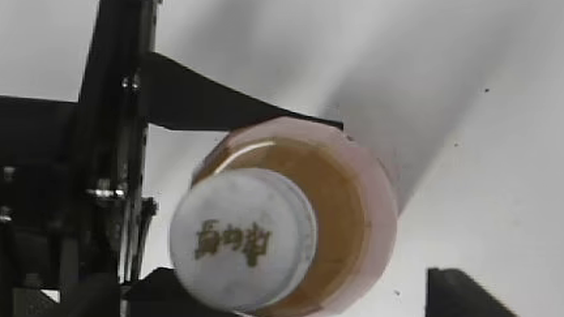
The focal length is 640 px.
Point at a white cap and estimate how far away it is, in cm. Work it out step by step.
Pixel: (243, 230)
Opposite edges: (170, 240), (316, 240)
Size in pixels = 316 - 170 = 146 px
True size: about 3.3 cm
Distance = focal length * true size / size in pixels = 640 * 3.3 / 146 = 14.5 cm
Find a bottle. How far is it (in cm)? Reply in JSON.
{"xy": [283, 226], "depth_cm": 13.4}
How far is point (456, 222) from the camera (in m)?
0.34
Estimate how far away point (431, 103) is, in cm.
34.8
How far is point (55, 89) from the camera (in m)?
0.39
